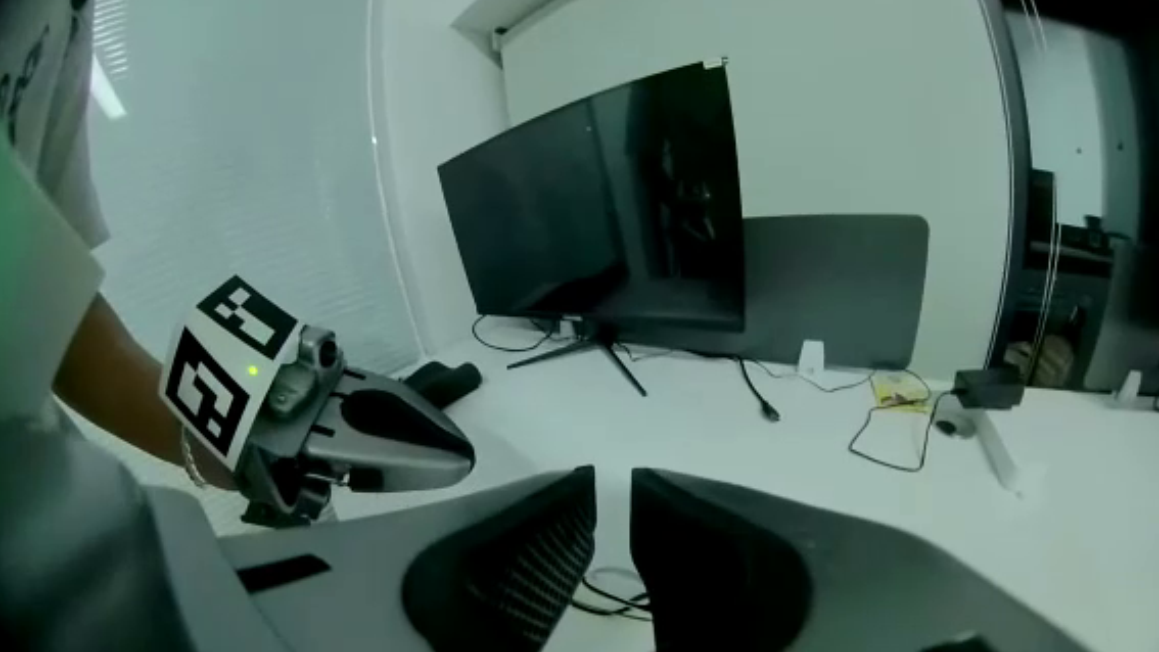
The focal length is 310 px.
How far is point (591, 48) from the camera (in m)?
0.706
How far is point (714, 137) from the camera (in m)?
0.352
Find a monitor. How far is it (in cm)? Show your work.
Pixel: (597, 211)
Edges: (582, 101), (602, 321)
Size in pixels = sqrt((602 - 582)^2 + (321 - 101)^2) = 221 px
Actual size: about 36.4 cm
Distance = focal length * actual size / size in pixels = 310 * 36.4 / 221 = 51.1 cm
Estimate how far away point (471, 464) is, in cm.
18.8
